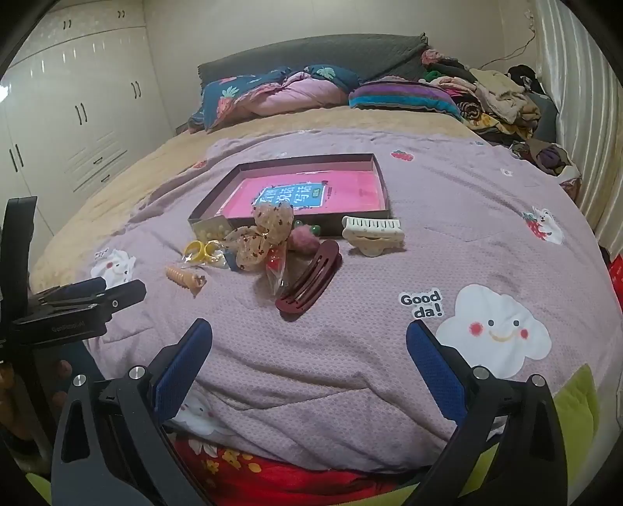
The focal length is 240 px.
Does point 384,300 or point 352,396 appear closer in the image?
point 352,396

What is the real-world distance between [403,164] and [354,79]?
3.591ft

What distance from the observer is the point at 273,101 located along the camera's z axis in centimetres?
117.7

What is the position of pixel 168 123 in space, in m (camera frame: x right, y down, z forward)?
(-1.762, -1.646, 2.254)

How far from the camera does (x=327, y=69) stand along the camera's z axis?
43.27 inches

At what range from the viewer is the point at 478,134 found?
46.66 inches

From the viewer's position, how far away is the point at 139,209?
0.494 metres

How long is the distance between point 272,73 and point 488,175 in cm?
138.3

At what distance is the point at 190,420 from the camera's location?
21.0 cm

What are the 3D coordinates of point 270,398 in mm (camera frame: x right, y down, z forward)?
(-37, 133, 192)

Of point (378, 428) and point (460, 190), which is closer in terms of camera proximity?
point (378, 428)

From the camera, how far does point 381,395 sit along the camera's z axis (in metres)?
0.175

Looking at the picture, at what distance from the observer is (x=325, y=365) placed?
0.196m

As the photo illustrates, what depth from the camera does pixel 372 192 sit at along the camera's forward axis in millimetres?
397

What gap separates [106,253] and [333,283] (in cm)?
47.3

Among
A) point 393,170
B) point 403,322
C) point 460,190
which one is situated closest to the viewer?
point 403,322

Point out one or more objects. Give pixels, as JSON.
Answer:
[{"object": "box", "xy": [380, 188]}]

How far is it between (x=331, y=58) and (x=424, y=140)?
1629 mm
